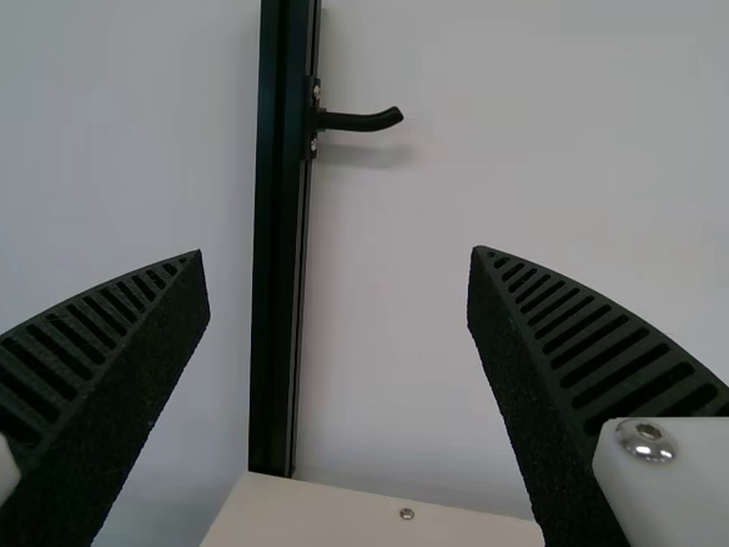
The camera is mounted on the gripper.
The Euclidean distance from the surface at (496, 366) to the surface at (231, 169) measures 16.3 in.
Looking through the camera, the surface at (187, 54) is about 18.0 in away.
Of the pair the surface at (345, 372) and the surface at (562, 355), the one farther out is the surface at (345, 372).
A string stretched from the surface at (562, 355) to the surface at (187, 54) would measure 18.7 in.
